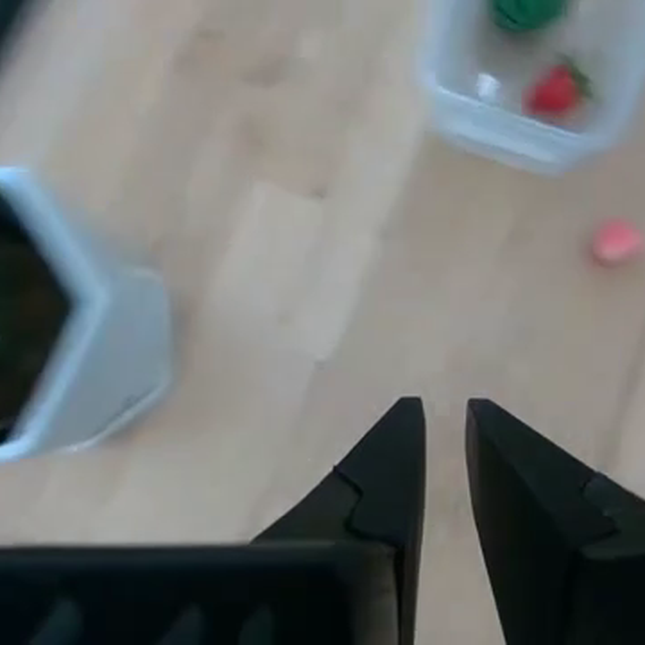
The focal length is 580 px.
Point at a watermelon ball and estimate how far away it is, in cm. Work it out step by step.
Pixel: (617, 239)
Endpoints: (592, 243), (642, 243)
Span in the image = 642 - 592 = 50 px
Actual span ≈ 3.1 cm
Depth = focal length × actual span / span in the image = 580 × 3.1 / 50 = 36.0 cm
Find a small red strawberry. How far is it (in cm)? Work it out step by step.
Pixel: (561, 90)
Endpoints: (543, 77), (570, 110)
Span in the image = √((570 - 543)² + (110 - 77)²) = 43 px
Actual span ≈ 2.9 cm
Depth = focal length × actual span / span in the image = 580 × 2.9 / 43 = 39.1 cm
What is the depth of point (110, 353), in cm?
27.6
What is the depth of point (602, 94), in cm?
40.9
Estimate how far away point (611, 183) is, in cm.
39.9
